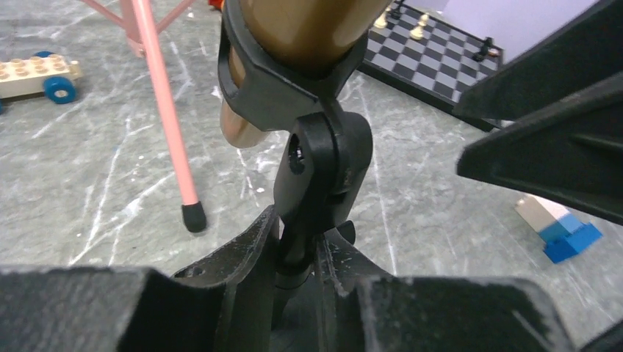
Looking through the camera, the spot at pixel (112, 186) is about 30.1 centimetres away.
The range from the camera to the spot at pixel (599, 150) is 10.0 centimetres.
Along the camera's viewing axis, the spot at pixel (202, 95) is 40.6 centimetres out.
